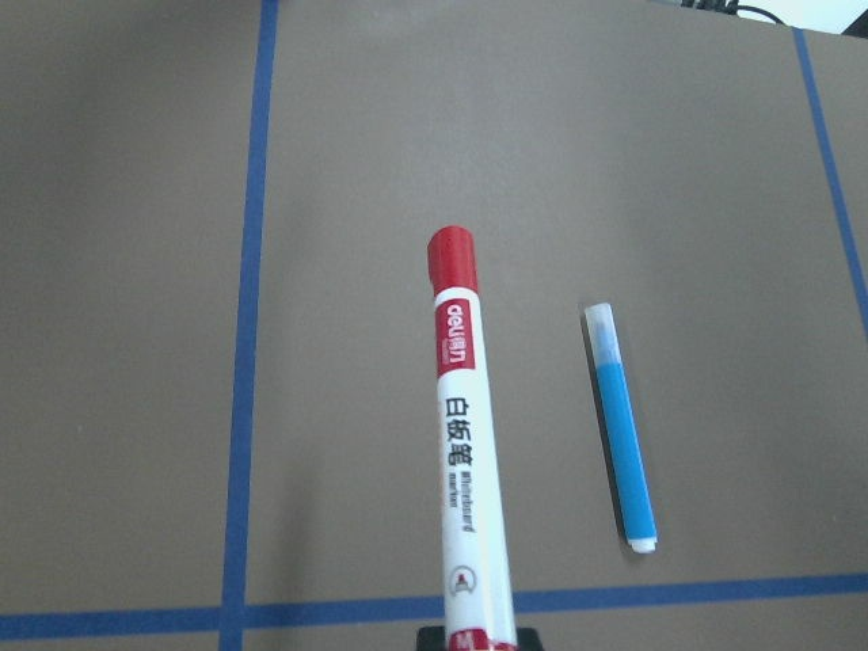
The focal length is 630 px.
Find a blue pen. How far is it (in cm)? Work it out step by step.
Position in the image: (640, 529)
Opposite edges: (598, 306), (644, 552)
Size in pixels = sqrt((644 - 598)**2 + (552 - 306)**2) = 250 px
Physical size ~ 13.2 cm
Distance from the camera = focal length * physical size / size in pixels = 630 * 13.2 / 250 = 33.3 cm
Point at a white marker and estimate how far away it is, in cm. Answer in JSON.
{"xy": [478, 593], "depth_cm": 14.1}
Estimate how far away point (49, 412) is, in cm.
28.3
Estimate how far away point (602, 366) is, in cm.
34.3
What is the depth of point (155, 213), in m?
0.33
